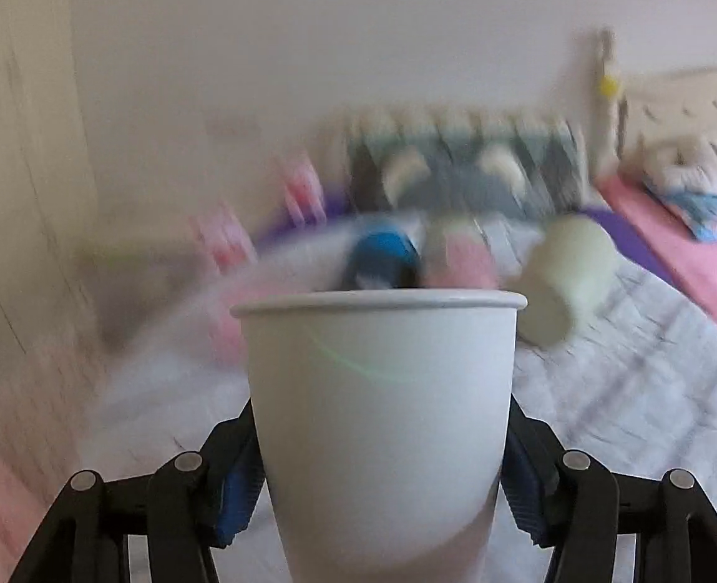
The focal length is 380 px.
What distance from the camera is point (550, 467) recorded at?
0.072 meters

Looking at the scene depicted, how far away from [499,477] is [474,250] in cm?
21.9

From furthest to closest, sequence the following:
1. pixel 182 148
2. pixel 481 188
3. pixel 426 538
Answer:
pixel 182 148, pixel 481 188, pixel 426 538

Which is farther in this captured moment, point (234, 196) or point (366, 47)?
point (234, 196)

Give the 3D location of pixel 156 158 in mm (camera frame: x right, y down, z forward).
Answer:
(-896, -577, 1460)

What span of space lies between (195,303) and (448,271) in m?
0.251

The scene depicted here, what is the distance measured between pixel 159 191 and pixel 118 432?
160.9cm

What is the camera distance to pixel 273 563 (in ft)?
0.494

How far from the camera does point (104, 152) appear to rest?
4.932 feet

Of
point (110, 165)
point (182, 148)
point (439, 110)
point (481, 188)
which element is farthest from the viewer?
point (110, 165)

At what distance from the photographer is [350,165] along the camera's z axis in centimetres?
105.7

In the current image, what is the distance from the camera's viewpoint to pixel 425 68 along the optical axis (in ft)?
3.403

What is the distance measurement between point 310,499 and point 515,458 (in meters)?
0.048

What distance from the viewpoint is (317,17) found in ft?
3.356

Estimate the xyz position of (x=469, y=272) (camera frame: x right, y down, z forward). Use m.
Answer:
(0.075, -0.013, 0.251)

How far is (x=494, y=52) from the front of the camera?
0.951 m

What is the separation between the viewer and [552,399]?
222mm

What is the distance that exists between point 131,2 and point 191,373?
176.0cm

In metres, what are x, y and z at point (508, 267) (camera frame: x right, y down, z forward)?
(0.151, -0.024, 0.369)

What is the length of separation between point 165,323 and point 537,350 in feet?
1.080

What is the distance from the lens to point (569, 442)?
0.624 ft

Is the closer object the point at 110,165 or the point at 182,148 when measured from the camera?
the point at 182,148

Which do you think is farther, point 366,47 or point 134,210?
point 134,210
